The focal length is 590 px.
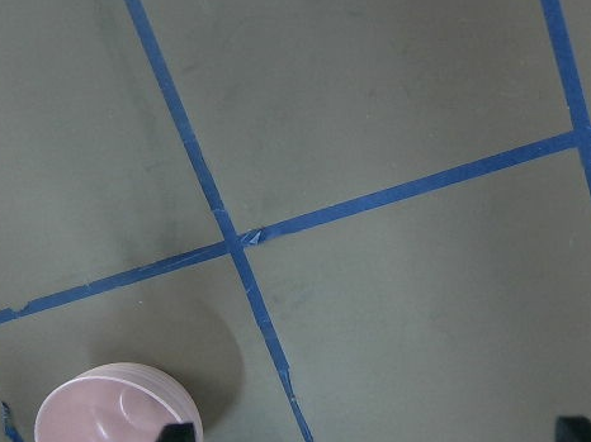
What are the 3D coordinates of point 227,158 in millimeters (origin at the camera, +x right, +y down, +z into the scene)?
(-45, -41, 394)

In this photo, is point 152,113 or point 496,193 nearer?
point 496,193

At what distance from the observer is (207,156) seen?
39.6 cm

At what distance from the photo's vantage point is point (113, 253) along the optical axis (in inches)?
16.98

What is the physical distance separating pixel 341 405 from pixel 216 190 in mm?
181

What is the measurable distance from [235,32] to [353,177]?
0.117 m

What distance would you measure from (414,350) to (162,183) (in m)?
0.208

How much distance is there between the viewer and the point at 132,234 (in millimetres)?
424

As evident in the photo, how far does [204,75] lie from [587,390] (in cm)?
33.1

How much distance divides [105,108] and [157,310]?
14.9cm

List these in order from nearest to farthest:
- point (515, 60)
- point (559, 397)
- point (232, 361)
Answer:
point (515, 60), point (559, 397), point (232, 361)

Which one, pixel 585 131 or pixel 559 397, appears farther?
pixel 559 397

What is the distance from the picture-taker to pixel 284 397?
43.8 cm

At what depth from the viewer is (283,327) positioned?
0.421m

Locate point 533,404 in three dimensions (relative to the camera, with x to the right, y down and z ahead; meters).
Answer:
(0.165, 0.128, 0.400)

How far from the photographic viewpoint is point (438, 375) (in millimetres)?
408

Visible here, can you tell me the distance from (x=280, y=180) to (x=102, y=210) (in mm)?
132

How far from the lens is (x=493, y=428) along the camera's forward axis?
411mm

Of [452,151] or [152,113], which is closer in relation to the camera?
[452,151]

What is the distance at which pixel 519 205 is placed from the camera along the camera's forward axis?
36.4cm

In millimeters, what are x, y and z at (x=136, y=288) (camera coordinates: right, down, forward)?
(-116, 49, 436)

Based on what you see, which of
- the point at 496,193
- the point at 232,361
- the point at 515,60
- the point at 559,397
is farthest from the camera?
the point at 232,361

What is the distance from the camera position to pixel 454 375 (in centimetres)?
40.5
